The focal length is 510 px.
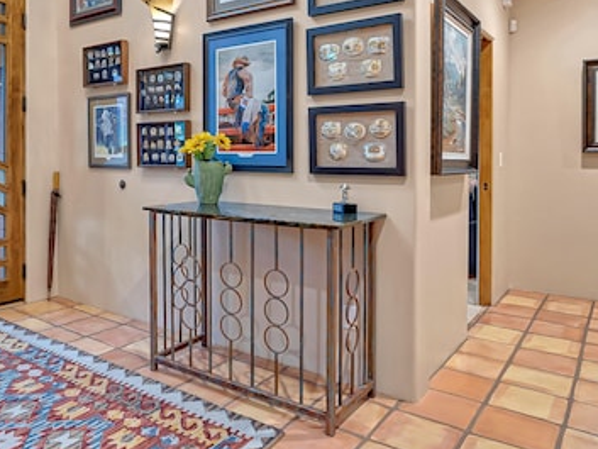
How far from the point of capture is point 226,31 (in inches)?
114

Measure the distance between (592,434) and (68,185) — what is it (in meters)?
3.61

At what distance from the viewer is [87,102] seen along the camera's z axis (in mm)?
3671

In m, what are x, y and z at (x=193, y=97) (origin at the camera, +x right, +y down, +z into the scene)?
(-0.67, -0.81, 3.11)

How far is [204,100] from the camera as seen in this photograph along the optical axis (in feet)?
9.96

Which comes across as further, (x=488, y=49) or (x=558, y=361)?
(x=488, y=49)

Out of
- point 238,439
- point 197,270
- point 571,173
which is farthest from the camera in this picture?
point 571,173

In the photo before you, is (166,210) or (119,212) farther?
(119,212)

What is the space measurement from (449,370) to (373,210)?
3.53ft

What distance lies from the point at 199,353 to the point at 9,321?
150 cm

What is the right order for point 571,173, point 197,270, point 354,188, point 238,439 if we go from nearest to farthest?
point 238,439 < point 354,188 < point 197,270 < point 571,173

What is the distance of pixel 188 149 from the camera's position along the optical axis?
2.70m

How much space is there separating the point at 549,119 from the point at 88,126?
380cm

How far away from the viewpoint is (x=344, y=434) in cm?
229

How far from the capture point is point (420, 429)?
2.38 metres

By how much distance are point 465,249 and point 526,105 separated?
1879mm

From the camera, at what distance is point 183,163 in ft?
10.5

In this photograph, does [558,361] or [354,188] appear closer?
[354,188]

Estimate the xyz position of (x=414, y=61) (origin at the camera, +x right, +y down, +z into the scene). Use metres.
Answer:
(0.53, -0.77, 2.43)

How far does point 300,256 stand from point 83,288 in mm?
2200

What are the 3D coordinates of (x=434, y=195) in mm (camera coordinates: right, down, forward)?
(706, -166, 2855)

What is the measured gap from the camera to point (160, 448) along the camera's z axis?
6.75ft

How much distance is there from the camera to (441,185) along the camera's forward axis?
9.66 feet
